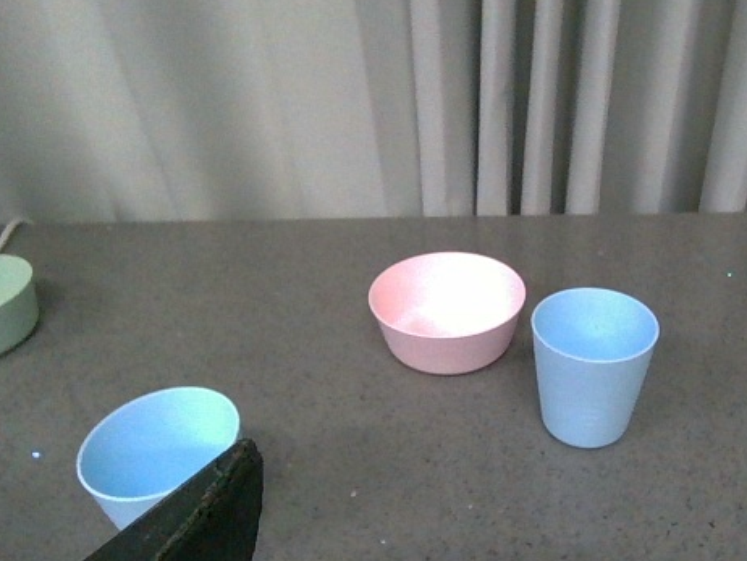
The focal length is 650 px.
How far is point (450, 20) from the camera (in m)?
0.61
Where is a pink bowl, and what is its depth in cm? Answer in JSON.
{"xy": [445, 309], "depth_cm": 55.3}
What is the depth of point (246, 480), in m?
0.09
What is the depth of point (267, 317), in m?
0.56
